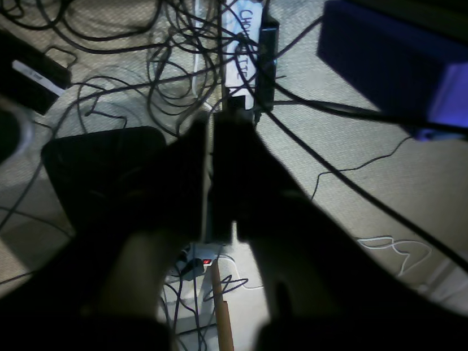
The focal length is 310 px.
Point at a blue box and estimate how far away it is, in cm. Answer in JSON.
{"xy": [420, 74], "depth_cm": 14.0}
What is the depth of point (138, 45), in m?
0.656
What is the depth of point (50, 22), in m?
0.595
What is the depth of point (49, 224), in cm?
89.5
